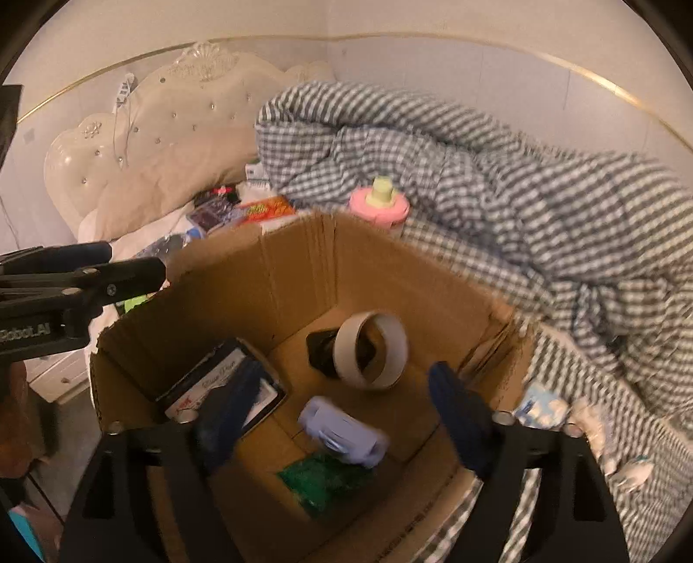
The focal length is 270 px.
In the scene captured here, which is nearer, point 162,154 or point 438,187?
point 438,187

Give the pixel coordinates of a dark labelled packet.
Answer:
(207, 377)

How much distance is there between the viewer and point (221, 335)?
0.25 meters

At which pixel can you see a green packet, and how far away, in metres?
(324, 481), 0.188 metres

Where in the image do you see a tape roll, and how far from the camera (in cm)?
[346,351], 24.4 cm

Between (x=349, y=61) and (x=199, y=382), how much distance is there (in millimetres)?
1708

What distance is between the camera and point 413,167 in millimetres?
416

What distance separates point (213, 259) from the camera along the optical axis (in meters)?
0.22

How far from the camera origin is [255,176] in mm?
675

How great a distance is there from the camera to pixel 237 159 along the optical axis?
688 mm

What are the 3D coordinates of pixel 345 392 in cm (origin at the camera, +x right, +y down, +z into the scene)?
(-0.1, 12.1, 27.7)

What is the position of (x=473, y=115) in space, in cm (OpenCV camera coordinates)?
(25.0, -33.1, 41.5)

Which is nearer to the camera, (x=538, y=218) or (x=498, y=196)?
(x=538, y=218)

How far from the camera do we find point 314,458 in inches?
8.42

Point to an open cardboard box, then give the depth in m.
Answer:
[302,269], 0.302 m

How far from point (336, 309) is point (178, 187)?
1.942 ft

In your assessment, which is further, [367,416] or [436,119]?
[436,119]

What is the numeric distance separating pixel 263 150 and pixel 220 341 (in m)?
0.42

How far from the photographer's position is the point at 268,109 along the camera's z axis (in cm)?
45.3

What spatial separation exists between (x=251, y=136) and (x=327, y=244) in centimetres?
68.7

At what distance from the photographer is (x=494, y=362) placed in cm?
19.3
